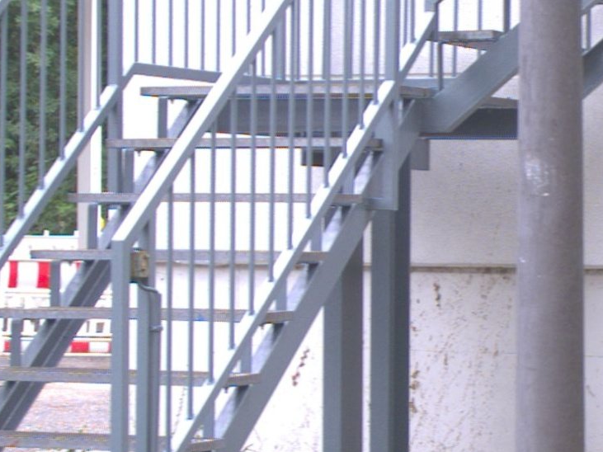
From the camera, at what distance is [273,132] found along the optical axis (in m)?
10.2

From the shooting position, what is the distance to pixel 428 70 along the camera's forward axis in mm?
9568

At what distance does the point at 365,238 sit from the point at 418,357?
117 cm

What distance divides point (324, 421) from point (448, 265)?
0.88 m

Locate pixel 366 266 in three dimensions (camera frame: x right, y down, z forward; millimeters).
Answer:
(242, 150, 10452)

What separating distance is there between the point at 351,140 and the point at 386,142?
71 cm

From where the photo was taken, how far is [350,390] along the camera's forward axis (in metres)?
10.5

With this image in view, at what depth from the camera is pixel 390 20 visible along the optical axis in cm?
1124

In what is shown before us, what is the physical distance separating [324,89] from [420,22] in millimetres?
459

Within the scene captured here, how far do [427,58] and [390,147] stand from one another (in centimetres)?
35

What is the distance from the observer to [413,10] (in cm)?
1117

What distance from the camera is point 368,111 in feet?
32.9

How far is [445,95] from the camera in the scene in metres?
11.1

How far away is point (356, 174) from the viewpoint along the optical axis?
914 cm

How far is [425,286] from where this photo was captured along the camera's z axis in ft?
34.5

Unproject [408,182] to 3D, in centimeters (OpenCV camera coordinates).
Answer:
(36, -15, 952)

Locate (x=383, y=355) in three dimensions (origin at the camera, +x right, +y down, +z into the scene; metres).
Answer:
(0.32, 0.51, 11.23)
